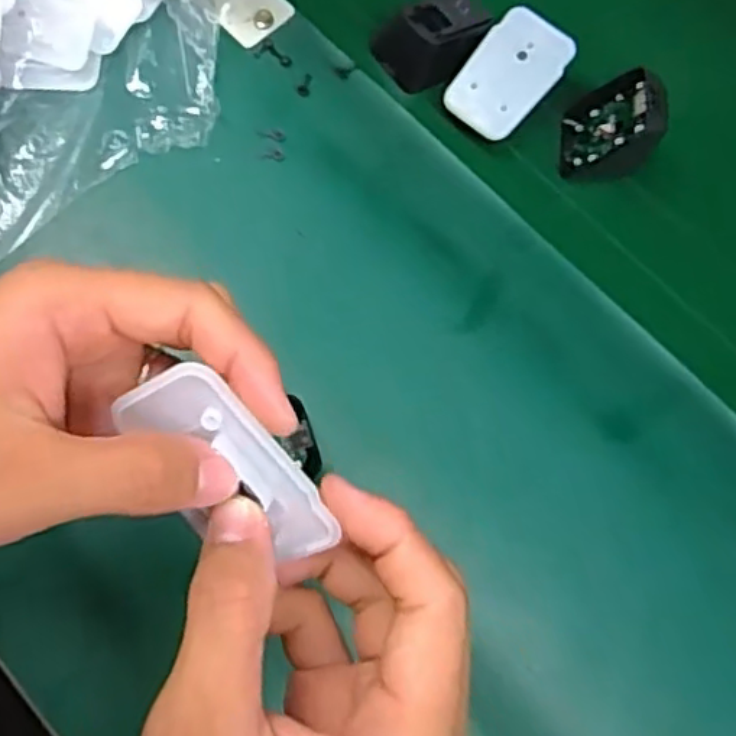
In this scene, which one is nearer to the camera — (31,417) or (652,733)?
(31,417)

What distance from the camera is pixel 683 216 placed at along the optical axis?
0.487 meters

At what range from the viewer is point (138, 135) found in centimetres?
43.5

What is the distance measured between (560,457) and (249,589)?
0.256 metres

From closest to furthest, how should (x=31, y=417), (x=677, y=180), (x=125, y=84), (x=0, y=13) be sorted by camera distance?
1. (x=31, y=417)
2. (x=0, y=13)
3. (x=125, y=84)
4. (x=677, y=180)

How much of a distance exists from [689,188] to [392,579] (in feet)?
1.167

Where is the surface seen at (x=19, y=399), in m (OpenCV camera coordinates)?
(-0.092, 0.008, 0.208)

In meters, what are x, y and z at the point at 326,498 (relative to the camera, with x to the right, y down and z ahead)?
(-0.013, 0.035, 0.236)

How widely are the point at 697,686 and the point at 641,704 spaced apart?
30 mm

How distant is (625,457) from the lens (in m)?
0.445

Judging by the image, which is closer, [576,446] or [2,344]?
[2,344]

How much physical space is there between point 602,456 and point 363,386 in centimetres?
12.5

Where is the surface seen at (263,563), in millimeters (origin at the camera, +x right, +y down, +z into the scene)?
(-29, 51, 225)

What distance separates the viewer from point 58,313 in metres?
0.212

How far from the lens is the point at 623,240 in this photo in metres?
0.478

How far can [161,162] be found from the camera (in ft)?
1.421

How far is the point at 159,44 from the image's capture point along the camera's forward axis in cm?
44.2

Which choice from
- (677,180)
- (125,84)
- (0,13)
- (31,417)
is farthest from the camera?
(677,180)

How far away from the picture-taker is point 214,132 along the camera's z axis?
0.440 m

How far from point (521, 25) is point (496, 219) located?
11.0 centimetres

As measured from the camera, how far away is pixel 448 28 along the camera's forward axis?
1.478ft

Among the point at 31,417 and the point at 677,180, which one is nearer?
the point at 31,417

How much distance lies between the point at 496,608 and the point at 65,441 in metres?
0.264
